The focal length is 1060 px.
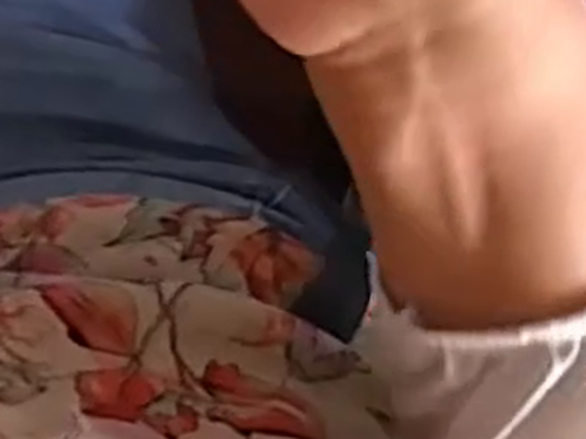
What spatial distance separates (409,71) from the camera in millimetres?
193

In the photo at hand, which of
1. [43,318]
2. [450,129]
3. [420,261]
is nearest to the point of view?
[450,129]

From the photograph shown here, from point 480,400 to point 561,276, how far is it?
0.127ft

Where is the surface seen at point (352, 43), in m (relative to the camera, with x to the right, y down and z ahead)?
(0.011, -0.032, 0.193)

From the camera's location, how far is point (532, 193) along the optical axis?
0.693 ft

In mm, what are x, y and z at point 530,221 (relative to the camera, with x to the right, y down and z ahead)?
(47, 0, 215)

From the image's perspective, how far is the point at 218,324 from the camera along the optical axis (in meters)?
0.301

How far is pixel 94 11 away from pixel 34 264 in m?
0.121

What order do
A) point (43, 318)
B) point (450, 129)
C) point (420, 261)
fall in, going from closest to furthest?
point (450, 129), point (420, 261), point (43, 318)

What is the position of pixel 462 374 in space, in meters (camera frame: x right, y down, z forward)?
(0.037, 0.033, 0.239)

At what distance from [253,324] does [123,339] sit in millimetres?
41

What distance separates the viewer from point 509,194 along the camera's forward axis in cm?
21.1

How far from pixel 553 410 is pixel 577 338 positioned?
0.020 metres

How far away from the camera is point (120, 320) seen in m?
0.281

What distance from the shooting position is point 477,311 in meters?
0.231

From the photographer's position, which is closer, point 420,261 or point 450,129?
point 450,129

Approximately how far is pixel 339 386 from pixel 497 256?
107 mm

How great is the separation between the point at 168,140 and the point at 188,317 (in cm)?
10.4

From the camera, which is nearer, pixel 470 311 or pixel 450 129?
pixel 450 129

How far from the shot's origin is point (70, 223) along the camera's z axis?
32.6 centimetres

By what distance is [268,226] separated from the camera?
34.8 cm

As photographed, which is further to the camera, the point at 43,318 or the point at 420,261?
the point at 43,318

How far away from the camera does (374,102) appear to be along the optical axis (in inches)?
7.95
